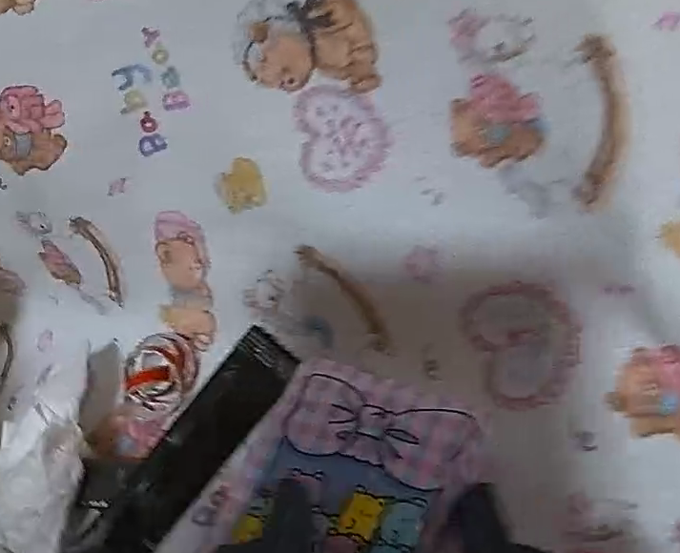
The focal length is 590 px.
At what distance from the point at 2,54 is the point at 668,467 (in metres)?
0.23

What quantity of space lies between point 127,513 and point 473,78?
149 mm

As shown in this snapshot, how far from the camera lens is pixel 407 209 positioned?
0.500 ft

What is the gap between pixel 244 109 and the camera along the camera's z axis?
0.512 feet

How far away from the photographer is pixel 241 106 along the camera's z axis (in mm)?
156

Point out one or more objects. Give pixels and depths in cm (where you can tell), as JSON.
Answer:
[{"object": "small red-and-white sweet wrapper", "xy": [155, 373], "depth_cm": 18.4}, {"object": "pink checked packet", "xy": [375, 444]}, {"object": "black wrapper", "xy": [194, 458], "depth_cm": 16.3}, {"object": "crumpled tissue", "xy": [32, 497], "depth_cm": 14.8}]

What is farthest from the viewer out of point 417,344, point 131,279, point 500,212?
point 131,279

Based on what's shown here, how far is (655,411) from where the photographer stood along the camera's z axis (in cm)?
13.4

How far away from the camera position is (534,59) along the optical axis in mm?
122

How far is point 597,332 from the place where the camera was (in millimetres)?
145

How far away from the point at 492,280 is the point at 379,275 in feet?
0.10

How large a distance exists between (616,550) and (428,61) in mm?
126

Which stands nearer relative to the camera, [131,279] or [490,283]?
[490,283]

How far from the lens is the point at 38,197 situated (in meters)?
0.18

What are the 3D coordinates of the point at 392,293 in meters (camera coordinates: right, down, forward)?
(0.015, 0.005, 0.163)

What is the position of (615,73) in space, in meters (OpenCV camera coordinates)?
(0.060, -0.047, 0.116)

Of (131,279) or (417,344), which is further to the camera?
(131,279)

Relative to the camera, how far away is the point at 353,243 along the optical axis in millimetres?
162
